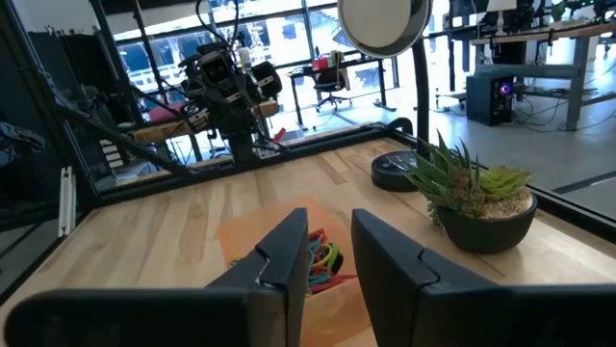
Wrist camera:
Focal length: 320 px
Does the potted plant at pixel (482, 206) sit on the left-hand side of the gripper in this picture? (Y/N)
N
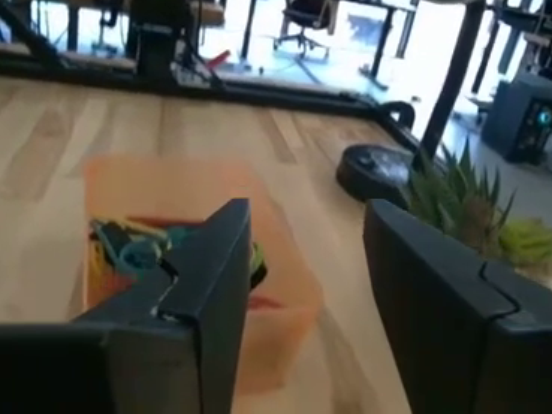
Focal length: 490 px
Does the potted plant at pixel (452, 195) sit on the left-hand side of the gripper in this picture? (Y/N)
N
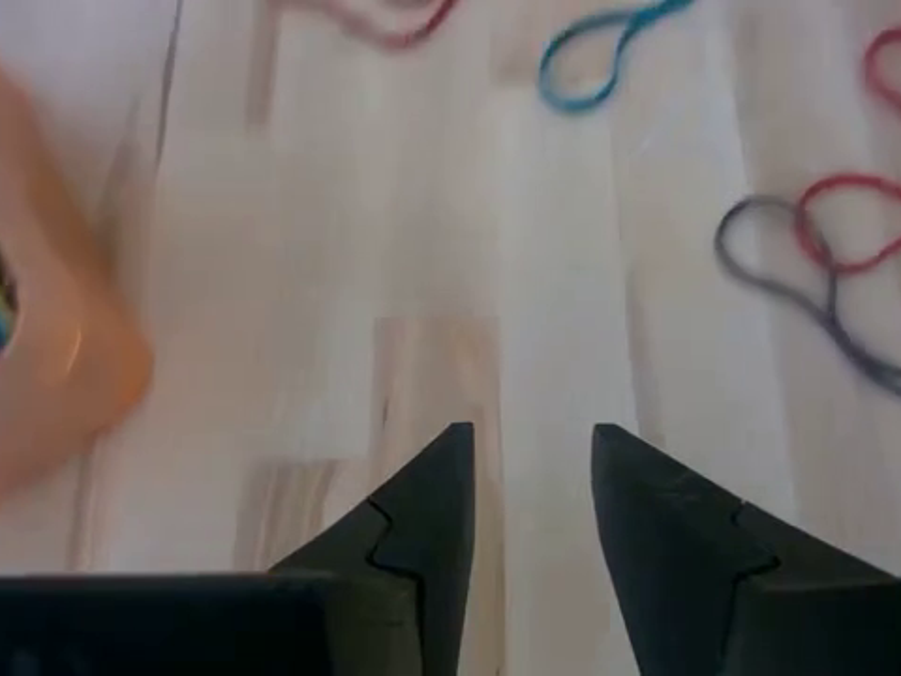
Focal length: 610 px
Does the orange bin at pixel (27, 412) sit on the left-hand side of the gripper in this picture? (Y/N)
Y
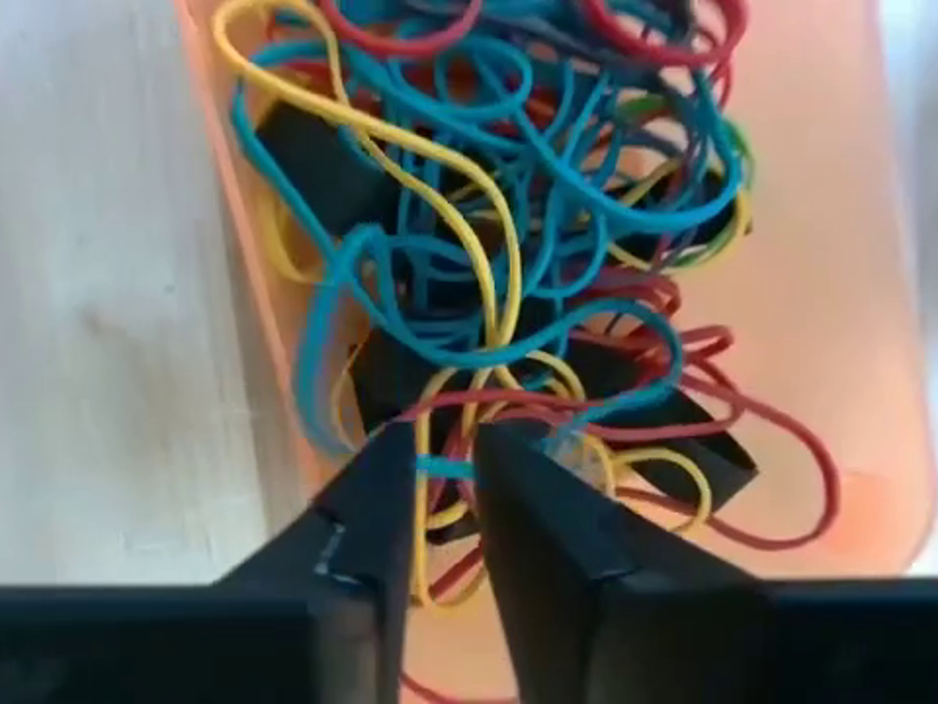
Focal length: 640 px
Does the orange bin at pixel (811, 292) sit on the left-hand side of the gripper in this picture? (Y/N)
N
